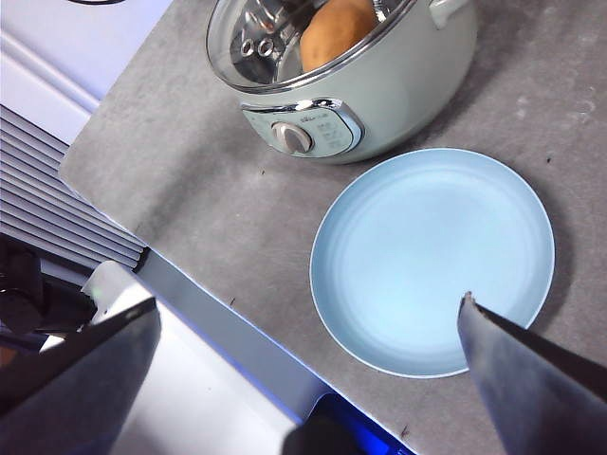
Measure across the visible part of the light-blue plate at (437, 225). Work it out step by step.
Real size ≈ 19.9 cm
Edge pixels: (329, 331), (533, 189)
Apparent size = √((533 - 329)² + (331 - 189)²) = 249 px
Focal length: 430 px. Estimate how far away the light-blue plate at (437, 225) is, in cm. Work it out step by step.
Distance = focal length × real size / apparent size = 430 × 19.9 / 249 = 34.4 cm
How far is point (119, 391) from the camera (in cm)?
10.6
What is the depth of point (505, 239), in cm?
34.4
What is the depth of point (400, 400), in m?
0.336
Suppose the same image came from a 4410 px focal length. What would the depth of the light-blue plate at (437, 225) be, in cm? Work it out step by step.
Distance = focal length × real size / apparent size = 4410 × 19.9 / 249 = 352.4 cm
